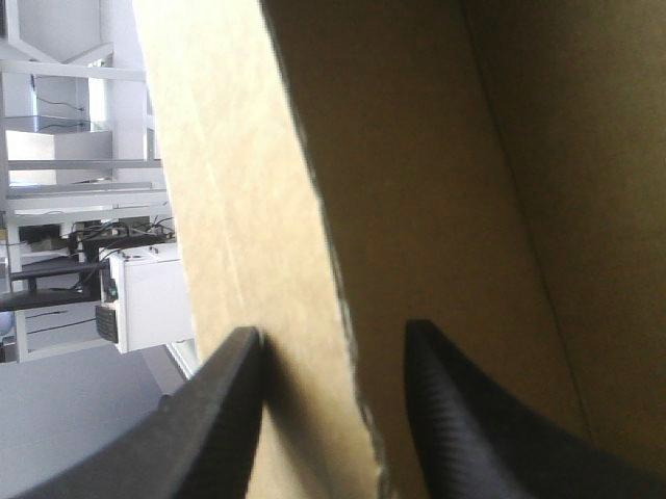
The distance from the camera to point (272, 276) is 115 mm.
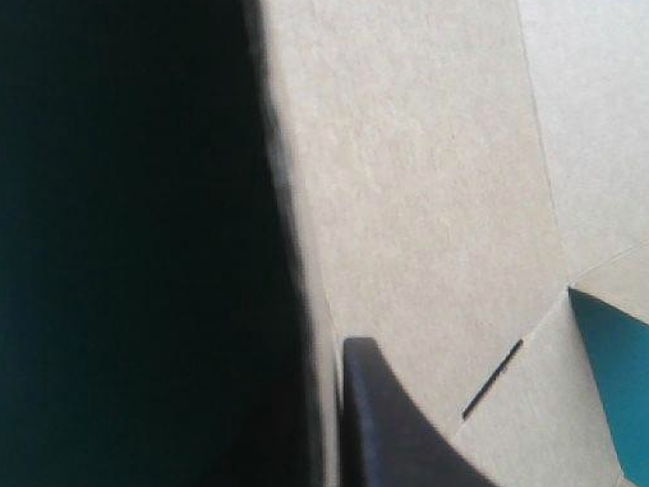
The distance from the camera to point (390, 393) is 96 mm.
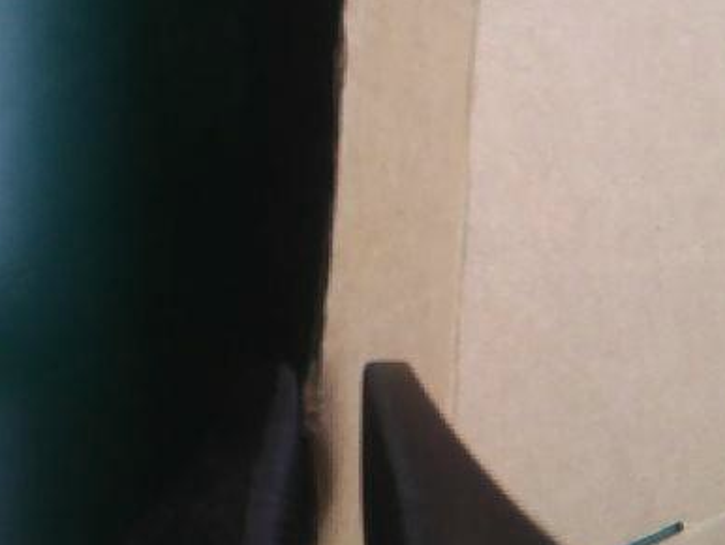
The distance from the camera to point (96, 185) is 151 mm.
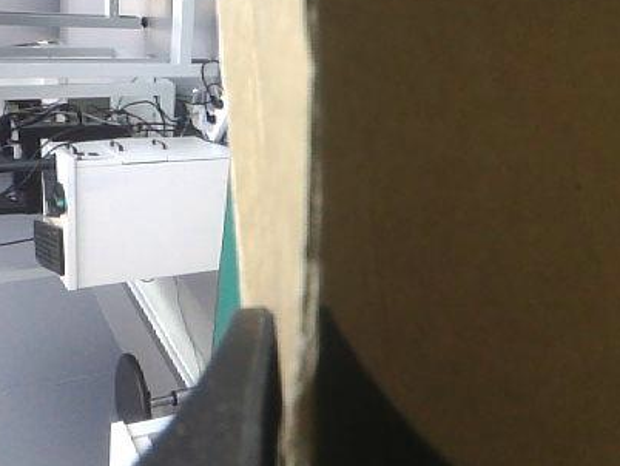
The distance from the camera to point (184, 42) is 2475 mm.
